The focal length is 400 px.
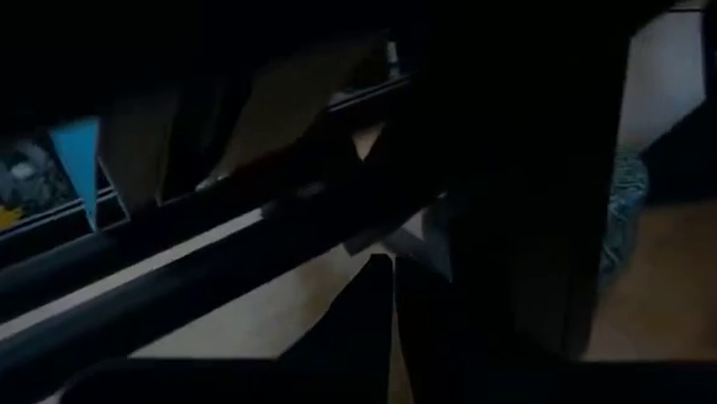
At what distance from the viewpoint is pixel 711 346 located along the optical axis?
106mm

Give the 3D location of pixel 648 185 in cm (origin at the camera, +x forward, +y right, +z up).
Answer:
(15.7, 11.4, 0.6)

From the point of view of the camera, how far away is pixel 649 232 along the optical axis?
145 millimetres

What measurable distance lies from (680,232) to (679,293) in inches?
1.27

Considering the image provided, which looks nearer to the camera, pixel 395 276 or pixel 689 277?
pixel 395 276

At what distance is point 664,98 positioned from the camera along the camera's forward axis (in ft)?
0.667

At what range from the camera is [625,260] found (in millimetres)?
134

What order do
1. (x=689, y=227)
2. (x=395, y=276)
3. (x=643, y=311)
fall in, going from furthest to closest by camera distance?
(x=689, y=227) → (x=643, y=311) → (x=395, y=276)

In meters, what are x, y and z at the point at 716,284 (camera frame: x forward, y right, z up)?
(0.121, 0.108, -0.025)

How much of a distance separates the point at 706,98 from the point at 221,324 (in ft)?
0.671

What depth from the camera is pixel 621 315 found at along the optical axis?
0.387 ft

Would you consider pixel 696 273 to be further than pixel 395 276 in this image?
Yes

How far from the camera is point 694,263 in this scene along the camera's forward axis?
0.129 meters

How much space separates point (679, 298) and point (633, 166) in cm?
5.6

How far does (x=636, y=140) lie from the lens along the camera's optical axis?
0.183 meters

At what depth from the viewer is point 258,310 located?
0.470 ft

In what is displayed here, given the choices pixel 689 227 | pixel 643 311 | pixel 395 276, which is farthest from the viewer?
pixel 689 227

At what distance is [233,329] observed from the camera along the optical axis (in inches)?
5.45

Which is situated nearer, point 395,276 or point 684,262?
point 395,276

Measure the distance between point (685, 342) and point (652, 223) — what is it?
5.5 cm

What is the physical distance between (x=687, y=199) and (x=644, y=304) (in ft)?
0.215

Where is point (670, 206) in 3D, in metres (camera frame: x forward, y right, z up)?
(0.155, 0.121, -0.002)
